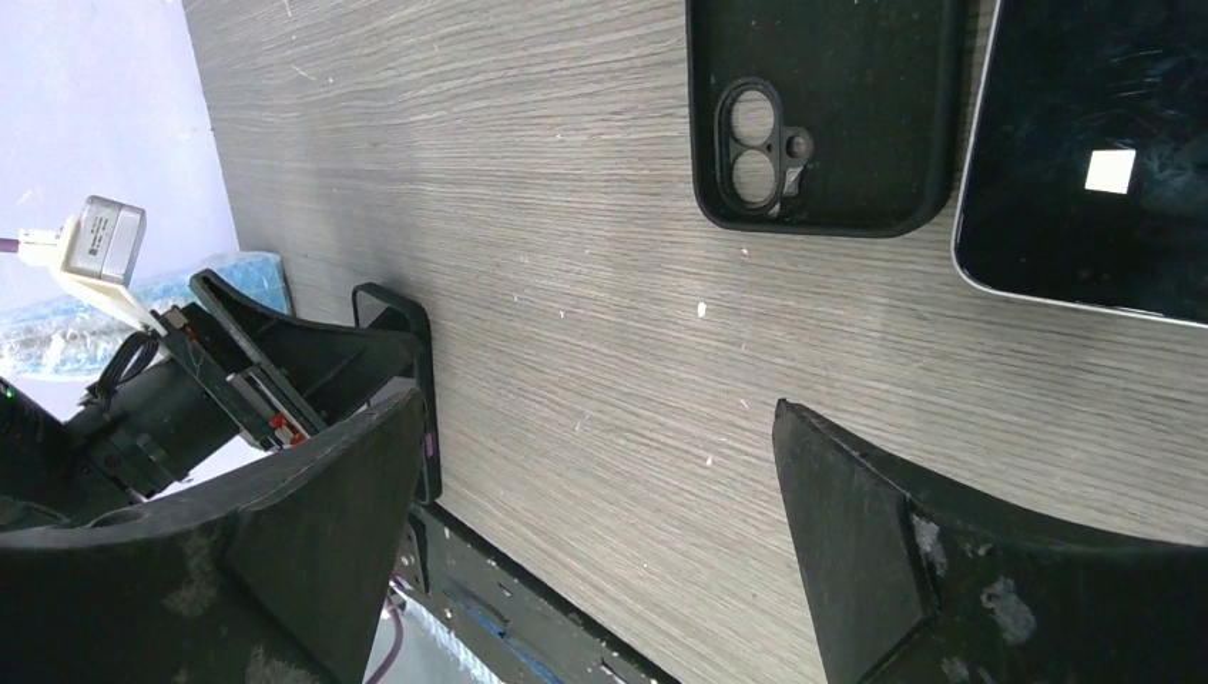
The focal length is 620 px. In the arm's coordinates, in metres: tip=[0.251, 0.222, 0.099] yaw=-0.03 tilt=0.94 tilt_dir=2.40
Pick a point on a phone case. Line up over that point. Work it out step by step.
Phone case: pixel (849, 63)
Where the gripper would land: (784, 338)
Gap right in the picture ≈ 0.017 m
Gap up in the picture ≈ 0.083 m
Picture right, in the arm's axes = (cos(yaw), sin(yaw)) = (cos(-0.03), sin(-0.03)) = (1.000, -0.030)
Picture up, in the arm's axes = (-sin(yaw), cos(yaw)) = (0.030, 1.000)
Move = gap right * picture right + gap up * picture up = 0.017 * (1.000, -0.030) + 0.083 * (0.030, 1.000) = (0.019, 0.082) m
Goal = tip + move = (0.251, 0.222) + (0.019, 0.082) = (0.270, 0.304) m
Distance to move = sqrt(0.019^2 + 0.082^2) = 0.084 m
Lined up before the move (within 0.02 m)? 0.084 >= 0.02, so no
